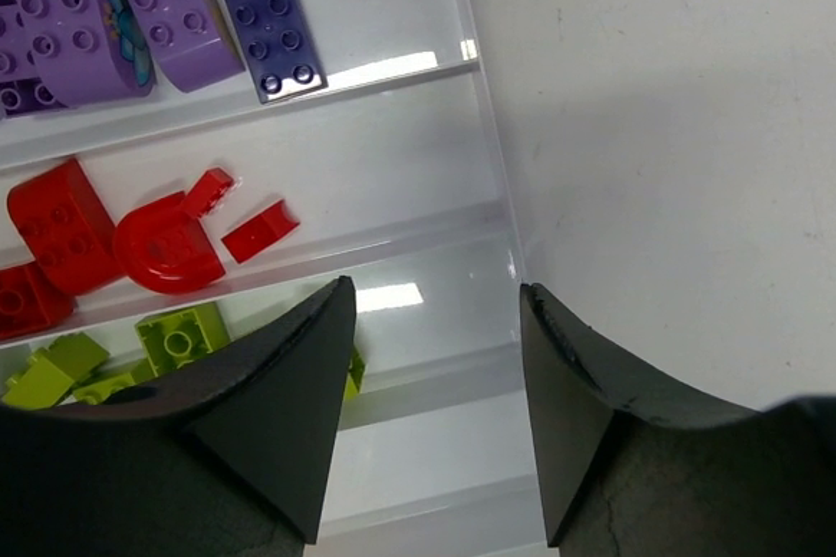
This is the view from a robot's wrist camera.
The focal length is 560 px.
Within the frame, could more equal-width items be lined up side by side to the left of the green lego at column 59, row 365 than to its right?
no

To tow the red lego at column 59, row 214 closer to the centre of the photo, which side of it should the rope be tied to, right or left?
right

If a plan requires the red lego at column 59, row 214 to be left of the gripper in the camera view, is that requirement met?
yes

